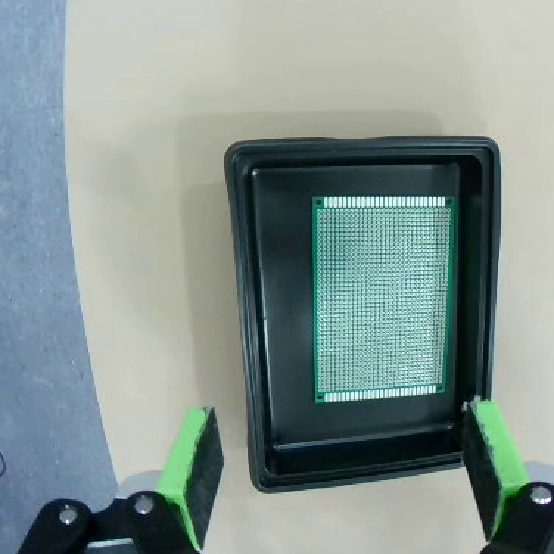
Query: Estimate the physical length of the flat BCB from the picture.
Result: Roughly 11.9 centimetres.
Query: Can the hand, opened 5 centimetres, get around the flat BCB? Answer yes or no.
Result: No.
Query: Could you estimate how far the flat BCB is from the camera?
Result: Roughly 29.7 centimetres.
